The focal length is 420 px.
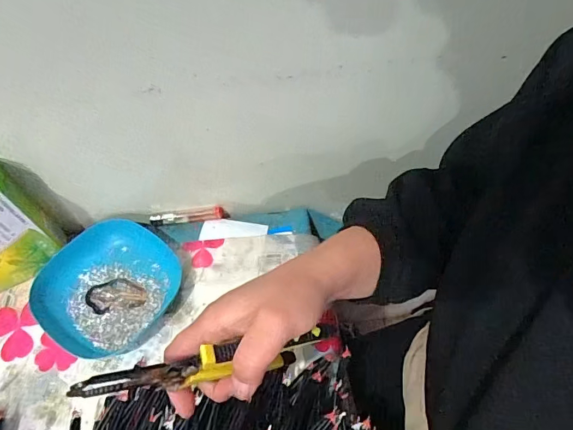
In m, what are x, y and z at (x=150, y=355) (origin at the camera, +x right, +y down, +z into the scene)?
(-0.137, 0.141, 0.420)

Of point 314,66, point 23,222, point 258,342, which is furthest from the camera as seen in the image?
point 23,222

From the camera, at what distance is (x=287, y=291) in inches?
10.97

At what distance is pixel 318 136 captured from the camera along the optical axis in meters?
0.42

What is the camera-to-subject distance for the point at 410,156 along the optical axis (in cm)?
46.9

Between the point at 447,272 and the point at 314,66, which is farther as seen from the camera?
the point at 314,66

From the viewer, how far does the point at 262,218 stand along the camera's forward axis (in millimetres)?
504

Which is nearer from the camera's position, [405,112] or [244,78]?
[244,78]

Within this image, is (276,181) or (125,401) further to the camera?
(276,181)

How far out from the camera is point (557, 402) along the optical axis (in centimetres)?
21.5

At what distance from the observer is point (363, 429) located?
358 mm

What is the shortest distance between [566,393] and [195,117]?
34.9cm

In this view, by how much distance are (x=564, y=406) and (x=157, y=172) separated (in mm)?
405

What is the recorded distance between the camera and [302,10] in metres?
0.30

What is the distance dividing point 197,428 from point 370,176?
1.028ft

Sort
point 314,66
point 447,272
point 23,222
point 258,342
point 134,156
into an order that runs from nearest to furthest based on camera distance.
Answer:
point 258,342 < point 447,272 < point 314,66 < point 23,222 < point 134,156

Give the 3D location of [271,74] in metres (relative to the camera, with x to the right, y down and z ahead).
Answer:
(-0.013, -0.119, 0.353)

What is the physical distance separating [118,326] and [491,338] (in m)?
0.35

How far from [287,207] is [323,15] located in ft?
0.81

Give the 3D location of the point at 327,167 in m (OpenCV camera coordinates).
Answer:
(0.045, -0.052, 0.460)

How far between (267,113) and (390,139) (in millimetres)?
136

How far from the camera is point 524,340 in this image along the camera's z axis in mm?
239

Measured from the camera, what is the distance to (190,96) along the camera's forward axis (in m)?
0.38
